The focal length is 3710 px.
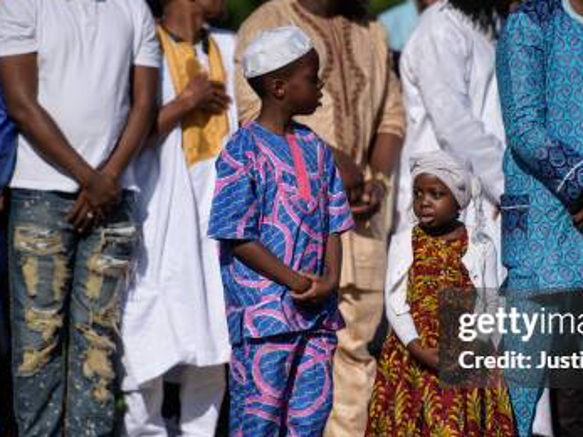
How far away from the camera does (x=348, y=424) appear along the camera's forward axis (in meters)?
20.6

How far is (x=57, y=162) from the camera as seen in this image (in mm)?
18815

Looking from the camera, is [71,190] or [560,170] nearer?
[560,170]

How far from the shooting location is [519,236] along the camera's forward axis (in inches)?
643

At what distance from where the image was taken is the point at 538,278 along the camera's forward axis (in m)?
16.2

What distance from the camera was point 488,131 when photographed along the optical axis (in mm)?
19421

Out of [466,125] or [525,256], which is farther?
[466,125]

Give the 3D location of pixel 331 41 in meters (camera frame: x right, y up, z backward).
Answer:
(0.22, 0.97, -20.21)

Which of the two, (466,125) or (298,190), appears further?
(466,125)

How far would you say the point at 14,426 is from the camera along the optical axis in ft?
72.0

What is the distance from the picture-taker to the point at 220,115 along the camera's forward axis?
20.2 m

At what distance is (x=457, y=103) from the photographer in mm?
19361

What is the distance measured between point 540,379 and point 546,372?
53 mm

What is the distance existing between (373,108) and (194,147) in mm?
1096

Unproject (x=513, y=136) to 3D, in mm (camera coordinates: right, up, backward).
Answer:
(969, 356, -16185)

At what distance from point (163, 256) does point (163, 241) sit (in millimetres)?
82

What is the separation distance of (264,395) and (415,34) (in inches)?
195

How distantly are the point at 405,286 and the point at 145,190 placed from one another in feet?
12.4

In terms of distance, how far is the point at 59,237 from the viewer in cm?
1881

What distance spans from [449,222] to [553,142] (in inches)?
29.5

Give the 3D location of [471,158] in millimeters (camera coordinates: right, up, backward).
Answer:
(928, 308, -19127)
